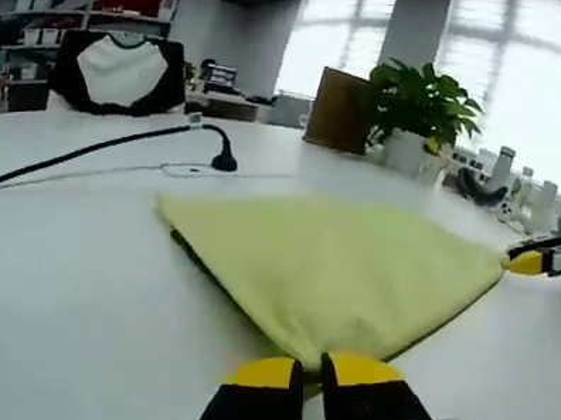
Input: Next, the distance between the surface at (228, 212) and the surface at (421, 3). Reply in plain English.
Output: Best guess: 3.18 m.
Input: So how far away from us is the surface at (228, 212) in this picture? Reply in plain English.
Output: That's 0.27 m.
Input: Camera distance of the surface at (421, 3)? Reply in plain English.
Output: Close to 2.20 m.
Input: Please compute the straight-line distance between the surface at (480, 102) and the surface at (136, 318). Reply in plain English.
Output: ~2.69 m
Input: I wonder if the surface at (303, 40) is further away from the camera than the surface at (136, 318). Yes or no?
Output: Yes.
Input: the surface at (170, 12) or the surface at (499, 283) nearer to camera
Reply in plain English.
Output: The surface at (499, 283).
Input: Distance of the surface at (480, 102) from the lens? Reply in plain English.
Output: It's 1.96 m away.
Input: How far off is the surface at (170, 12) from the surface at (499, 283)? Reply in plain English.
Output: Around 5.25 m, point to point.
